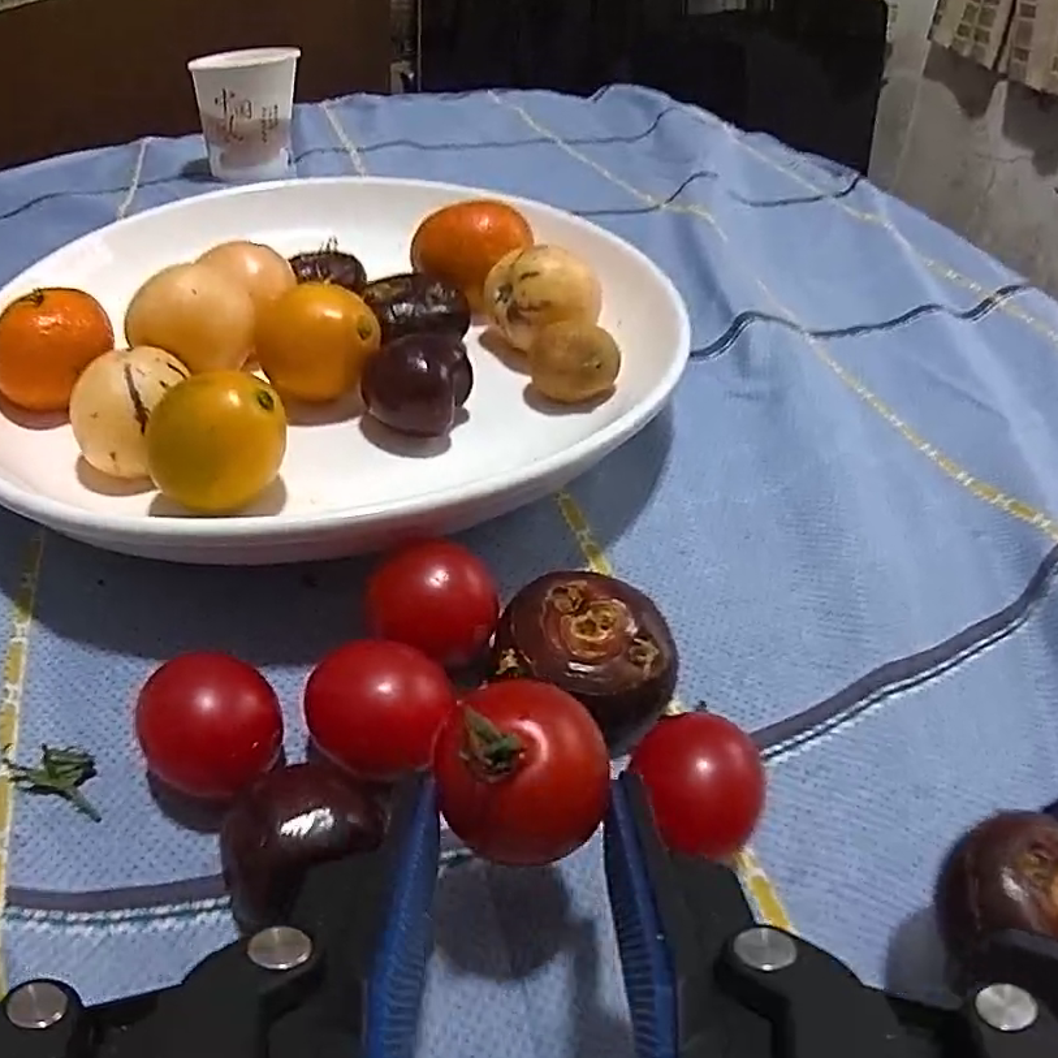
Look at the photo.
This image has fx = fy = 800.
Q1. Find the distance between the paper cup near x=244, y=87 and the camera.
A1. Close to 0.400 m.

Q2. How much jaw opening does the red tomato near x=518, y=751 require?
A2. 0.027 m wide.

